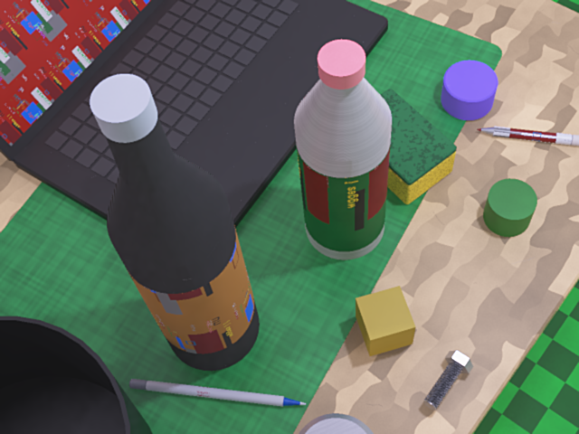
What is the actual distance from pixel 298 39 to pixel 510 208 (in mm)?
273

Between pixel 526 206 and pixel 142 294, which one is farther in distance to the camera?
pixel 526 206

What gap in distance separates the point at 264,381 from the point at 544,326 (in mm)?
227

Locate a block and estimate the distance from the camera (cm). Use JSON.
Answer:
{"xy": [384, 320], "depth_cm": 60.8}

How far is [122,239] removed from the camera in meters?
0.472

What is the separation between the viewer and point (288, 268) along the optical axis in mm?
675

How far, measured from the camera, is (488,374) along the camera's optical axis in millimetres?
620

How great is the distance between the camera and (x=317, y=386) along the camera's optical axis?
623mm

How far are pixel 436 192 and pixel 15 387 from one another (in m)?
0.387

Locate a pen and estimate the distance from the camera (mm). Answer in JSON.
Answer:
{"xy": [532, 135], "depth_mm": 716}

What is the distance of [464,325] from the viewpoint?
2.103 feet

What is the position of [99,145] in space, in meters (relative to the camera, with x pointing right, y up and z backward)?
(-0.175, 0.066, -0.737)

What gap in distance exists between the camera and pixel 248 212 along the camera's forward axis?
705 mm

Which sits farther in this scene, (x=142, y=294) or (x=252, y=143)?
(x=252, y=143)

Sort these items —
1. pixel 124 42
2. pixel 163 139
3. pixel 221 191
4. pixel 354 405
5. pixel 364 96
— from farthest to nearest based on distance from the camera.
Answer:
pixel 124 42 > pixel 354 405 > pixel 364 96 > pixel 221 191 > pixel 163 139

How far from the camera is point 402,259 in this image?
0.674 metres

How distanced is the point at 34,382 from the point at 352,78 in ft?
1.161

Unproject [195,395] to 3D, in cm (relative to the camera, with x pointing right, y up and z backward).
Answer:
(-7.3, -13.9, -62.2)

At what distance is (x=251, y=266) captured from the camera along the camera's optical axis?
2.228 feet
